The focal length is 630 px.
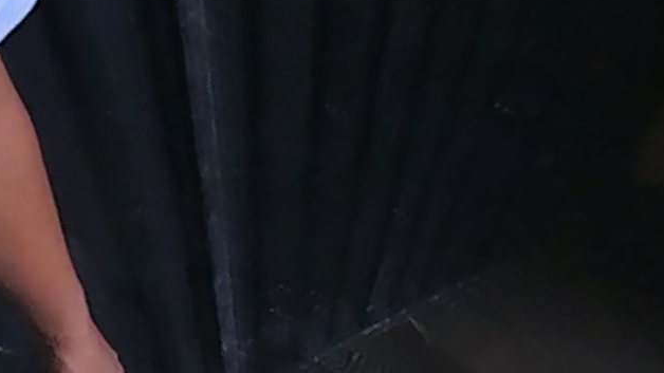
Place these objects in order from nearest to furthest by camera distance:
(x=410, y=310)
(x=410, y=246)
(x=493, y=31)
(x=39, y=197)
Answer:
(x=39, y=197) < (x=493, y=31) < (x=410, y=246) < (x=410, y=310)

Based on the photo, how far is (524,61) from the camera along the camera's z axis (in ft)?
2.466

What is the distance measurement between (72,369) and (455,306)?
101.8 centimetres

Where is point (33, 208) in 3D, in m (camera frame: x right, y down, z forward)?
(-0.213, 0.016, 0.460)

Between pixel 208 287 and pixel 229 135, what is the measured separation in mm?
285

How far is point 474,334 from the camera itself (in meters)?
1.422

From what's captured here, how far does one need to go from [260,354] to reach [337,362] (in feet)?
0.825

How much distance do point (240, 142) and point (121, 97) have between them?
0.484ft

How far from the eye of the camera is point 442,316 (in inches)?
56.31

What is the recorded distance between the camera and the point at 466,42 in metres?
0.813

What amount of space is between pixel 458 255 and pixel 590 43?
89.2 centimetres

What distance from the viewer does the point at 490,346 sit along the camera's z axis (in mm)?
1415

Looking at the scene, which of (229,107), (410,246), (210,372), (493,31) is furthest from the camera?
(410,246)

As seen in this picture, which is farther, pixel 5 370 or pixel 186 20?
pixel 5 370

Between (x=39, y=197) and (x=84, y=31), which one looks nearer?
(x=39, y=197)

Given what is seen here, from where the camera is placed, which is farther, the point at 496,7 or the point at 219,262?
the point at 219,262

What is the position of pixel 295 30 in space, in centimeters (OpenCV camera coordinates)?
(-3.7, -16.2, 67.2)

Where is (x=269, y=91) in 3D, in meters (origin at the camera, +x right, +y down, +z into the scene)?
(-0.066, -0.100, 0.682)

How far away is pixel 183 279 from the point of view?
0.841 metres

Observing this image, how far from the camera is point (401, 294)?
1381mm

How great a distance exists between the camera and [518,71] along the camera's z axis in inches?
30.96

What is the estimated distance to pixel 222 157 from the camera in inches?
27.83

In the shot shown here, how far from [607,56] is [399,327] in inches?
37.63
